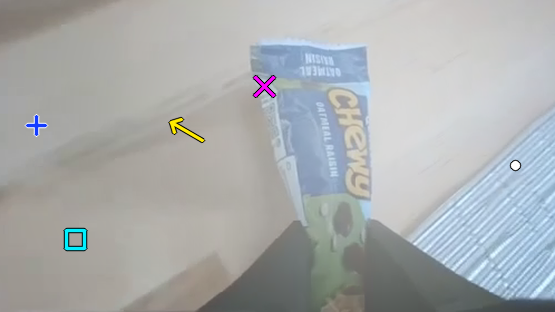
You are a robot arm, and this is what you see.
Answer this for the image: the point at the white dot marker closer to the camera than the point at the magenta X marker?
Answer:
no
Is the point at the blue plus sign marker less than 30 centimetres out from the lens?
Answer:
yes
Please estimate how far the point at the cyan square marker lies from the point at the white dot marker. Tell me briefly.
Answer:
Straight line: 16.3 centimetres.
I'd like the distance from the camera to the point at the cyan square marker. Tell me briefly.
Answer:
Approximately 10.8 centimetres.
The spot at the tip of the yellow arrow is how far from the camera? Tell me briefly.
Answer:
Maybe 12.1 centimetres.
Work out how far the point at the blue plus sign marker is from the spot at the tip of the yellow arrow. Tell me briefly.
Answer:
Best guess: 3.9 centimetres.
